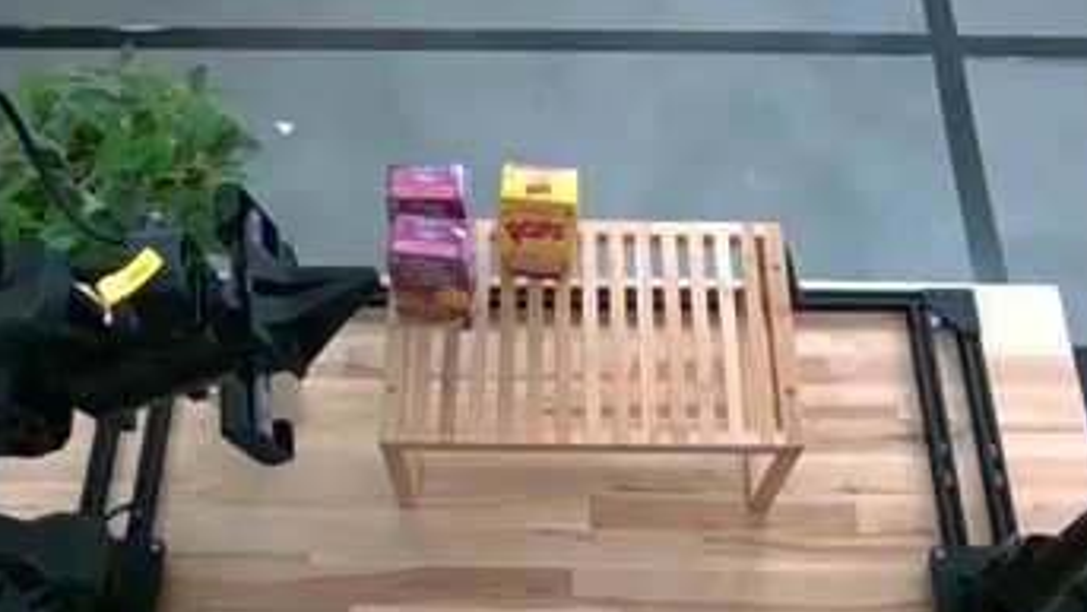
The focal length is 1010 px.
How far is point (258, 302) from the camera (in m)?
0.592
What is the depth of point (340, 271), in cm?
60.6
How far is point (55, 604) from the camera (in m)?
0.919
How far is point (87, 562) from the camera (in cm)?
91.1
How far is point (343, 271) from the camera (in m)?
0.606
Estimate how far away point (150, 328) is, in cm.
57.3
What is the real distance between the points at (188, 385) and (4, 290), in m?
0.115
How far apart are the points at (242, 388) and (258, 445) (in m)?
0.033
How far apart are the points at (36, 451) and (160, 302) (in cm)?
17.2
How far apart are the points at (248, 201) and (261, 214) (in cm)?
1.3
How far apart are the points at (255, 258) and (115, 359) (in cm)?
10.5
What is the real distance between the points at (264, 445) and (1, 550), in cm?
42.4
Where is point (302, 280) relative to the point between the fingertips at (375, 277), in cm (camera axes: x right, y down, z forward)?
-4.4, 0.2, 0.0
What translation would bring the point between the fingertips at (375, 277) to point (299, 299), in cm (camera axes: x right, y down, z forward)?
-4.4, 1.4, -0.6
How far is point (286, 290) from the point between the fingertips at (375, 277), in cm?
5.5
